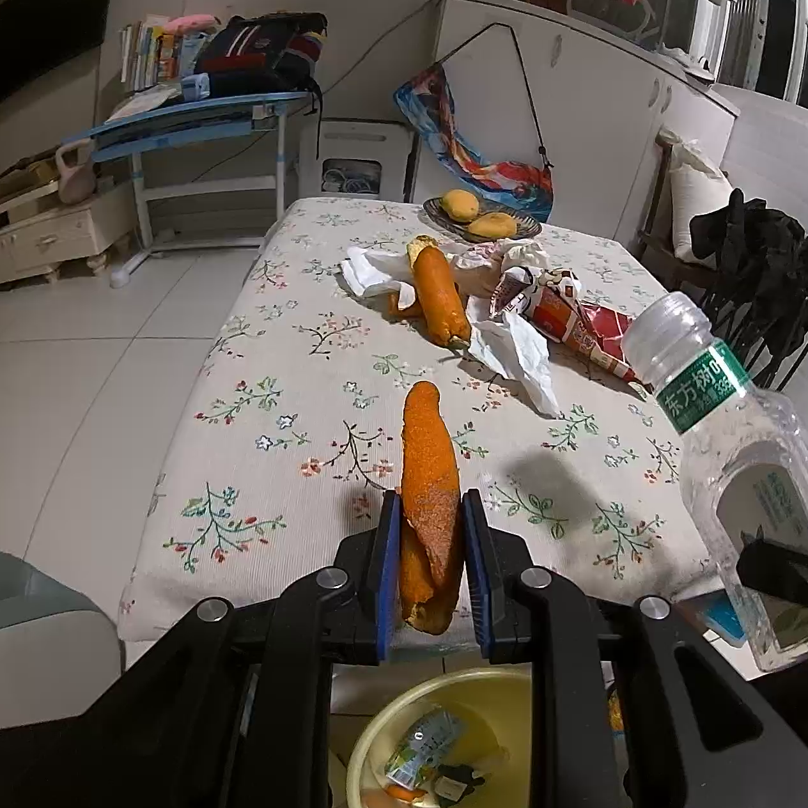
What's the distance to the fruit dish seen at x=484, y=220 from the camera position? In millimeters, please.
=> 423 mm
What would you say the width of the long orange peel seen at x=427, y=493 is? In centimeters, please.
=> 1.6 cm
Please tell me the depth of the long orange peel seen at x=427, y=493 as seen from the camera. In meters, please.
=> 0.113 m
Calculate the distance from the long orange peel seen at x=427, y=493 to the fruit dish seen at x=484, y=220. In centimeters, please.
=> 39.8 cm
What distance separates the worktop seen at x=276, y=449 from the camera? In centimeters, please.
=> 19.0 cm
